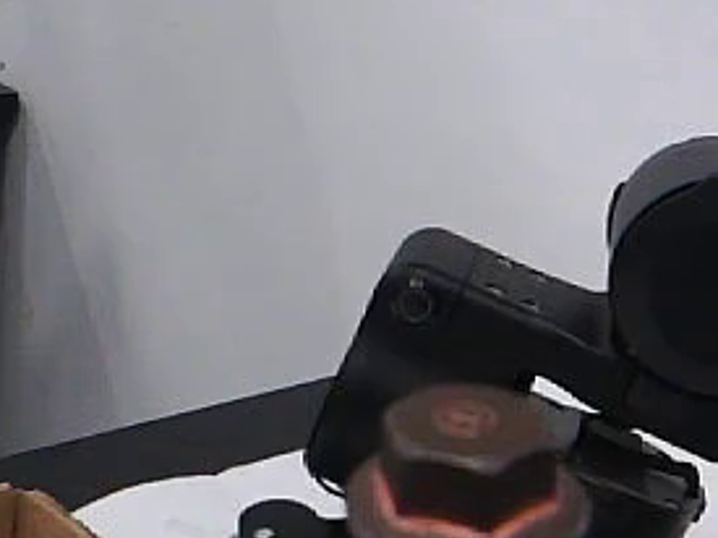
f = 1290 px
Point x=150, y=121 lies at roughly 4 ft from the camera.
Measured point to point, point x=87, y=74 and the bolt at x=481, y=468 are 4 ft apart.
Comparing point x=131, y=231 with the bolt at x=481, y=468, the object at greater depth is point x=131, y=231.
Measured from the camera, point x=87, y=74 is 4 ft away.
Measured from the camera, point x=79, y=181 is 5 ft away.
Looking through the camera, point x=275, y=134 is about 4 ft away.
Seen from the camera, point x=267, y=199 lies at a depth of 4 ft.
Going straight from point x=275, y=134 to point x=586, y=346 covers 3 ft.
